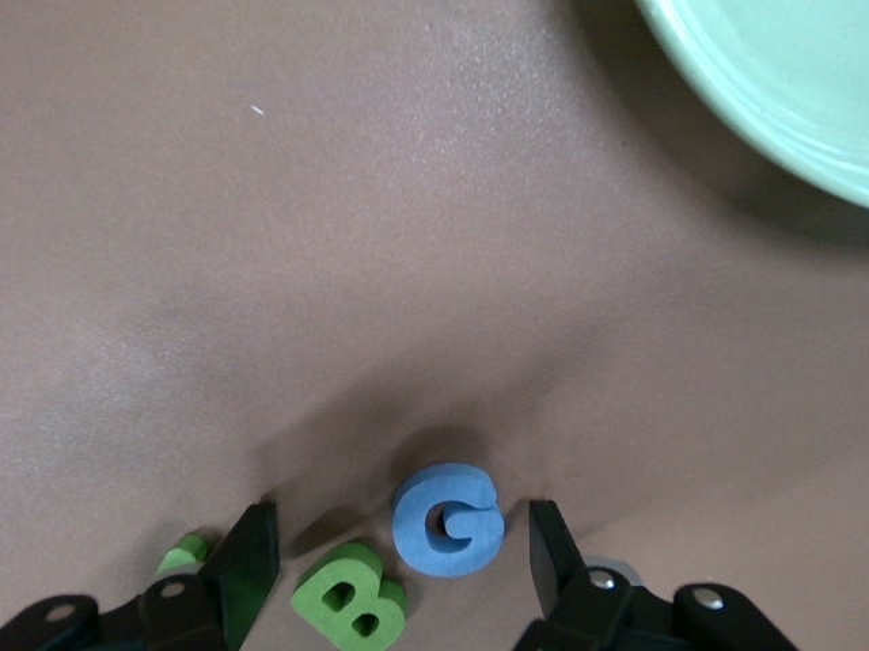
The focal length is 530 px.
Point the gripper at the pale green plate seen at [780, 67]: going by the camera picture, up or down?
Up
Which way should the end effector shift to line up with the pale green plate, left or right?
Right
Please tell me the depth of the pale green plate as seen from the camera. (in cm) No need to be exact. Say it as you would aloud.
Thirteen centimetres
